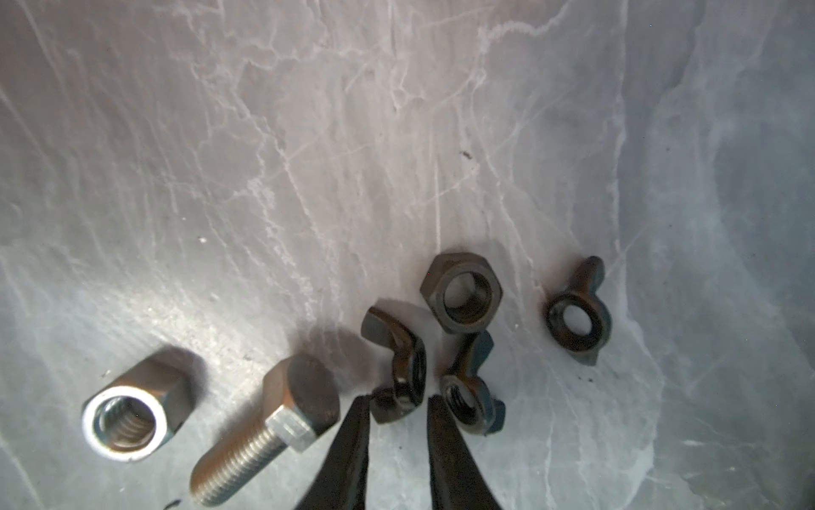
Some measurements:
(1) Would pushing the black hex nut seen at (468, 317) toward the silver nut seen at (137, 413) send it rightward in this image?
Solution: No.
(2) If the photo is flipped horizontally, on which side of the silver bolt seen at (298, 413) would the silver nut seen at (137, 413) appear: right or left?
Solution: Right.
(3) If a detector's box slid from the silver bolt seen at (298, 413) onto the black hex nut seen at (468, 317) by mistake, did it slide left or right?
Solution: Right.
